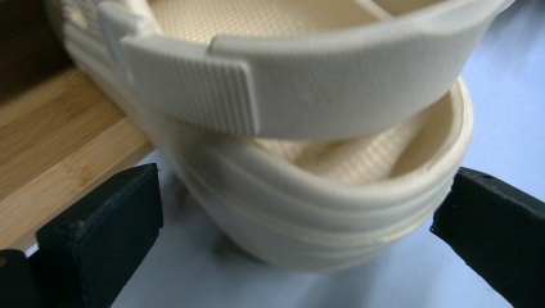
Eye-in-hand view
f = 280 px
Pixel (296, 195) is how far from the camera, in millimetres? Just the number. 63
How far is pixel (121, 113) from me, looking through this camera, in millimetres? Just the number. 145
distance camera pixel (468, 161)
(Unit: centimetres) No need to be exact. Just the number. 15
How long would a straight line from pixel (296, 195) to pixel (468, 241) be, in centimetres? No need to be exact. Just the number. 5
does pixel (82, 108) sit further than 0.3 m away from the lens No
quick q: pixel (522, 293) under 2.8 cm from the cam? No
